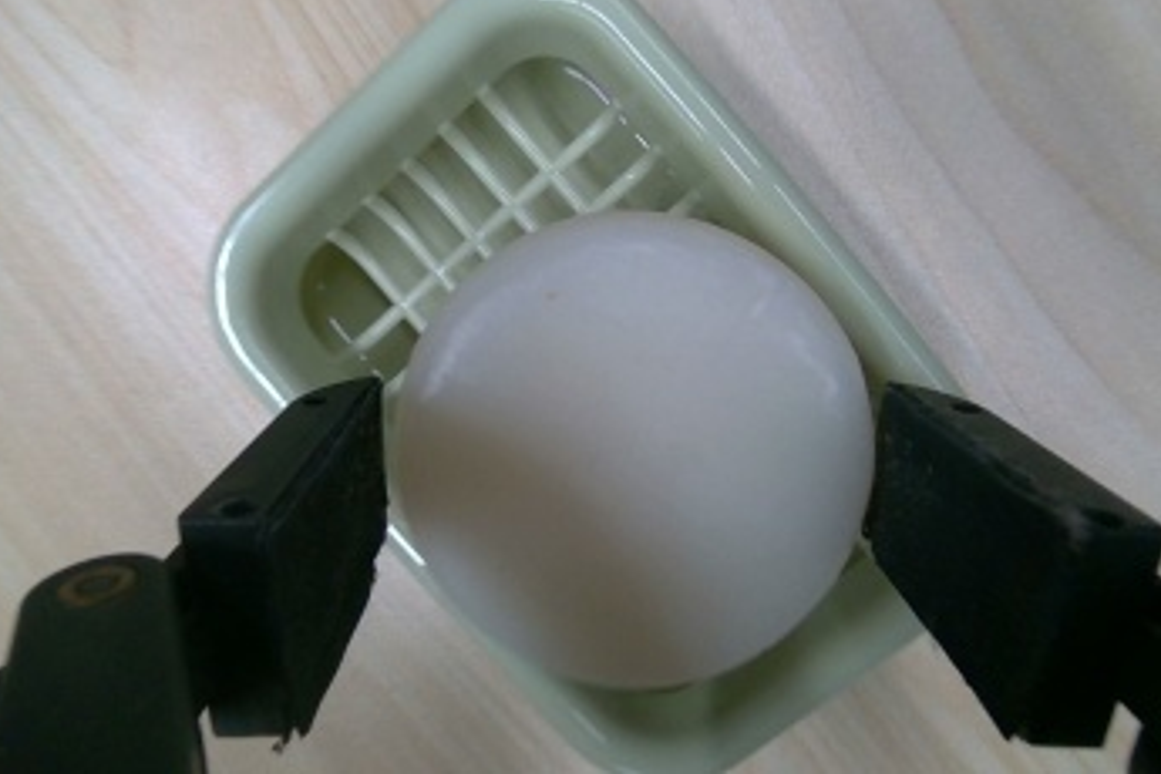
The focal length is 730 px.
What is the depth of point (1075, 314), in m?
0.13
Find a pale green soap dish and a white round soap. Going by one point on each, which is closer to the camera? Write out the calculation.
Pale green soap dish: pixel (536, 116), depth: about 12.4 cm
White round soap: pixel (630, 449), depth: about 7.4 cm
Compare the depths: 7.4 < 12.4
Closer: white round soap
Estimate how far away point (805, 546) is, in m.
0.07
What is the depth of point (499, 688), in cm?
15.6
